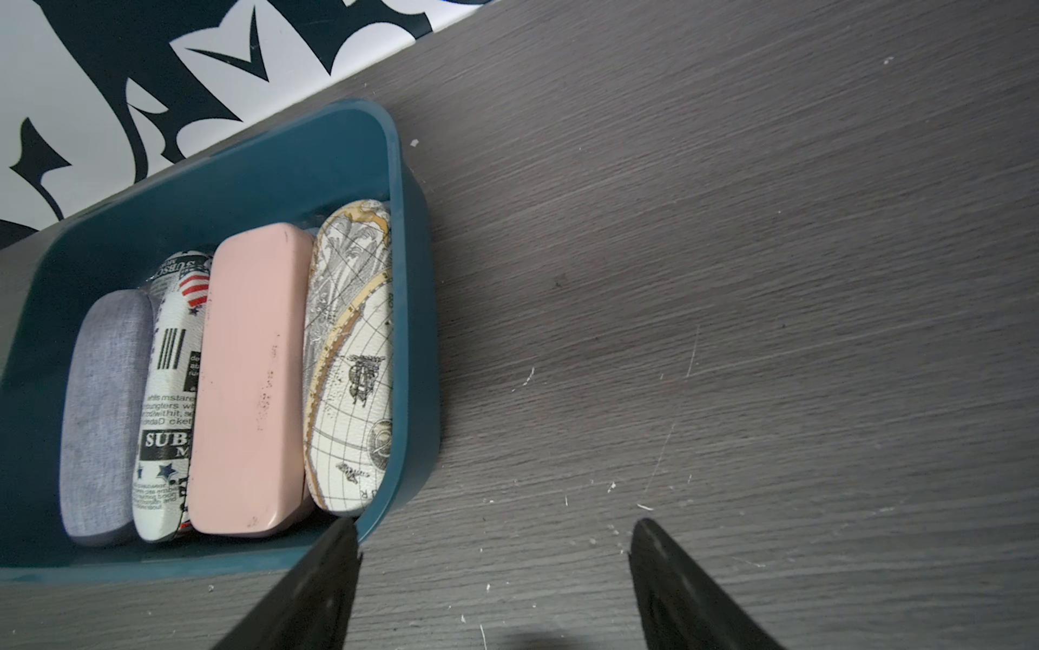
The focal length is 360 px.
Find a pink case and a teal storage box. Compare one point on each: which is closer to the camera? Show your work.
Pink case: pixel (247, 483), depth ≈ 18.9 cm
Teal storage box: pixel (326, 161), depth ≈ 26.2 cm
Comparison: 18.9 < 26.2
Answer: pink case
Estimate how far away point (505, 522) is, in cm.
20.9
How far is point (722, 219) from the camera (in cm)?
21.4
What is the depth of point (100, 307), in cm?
26.0
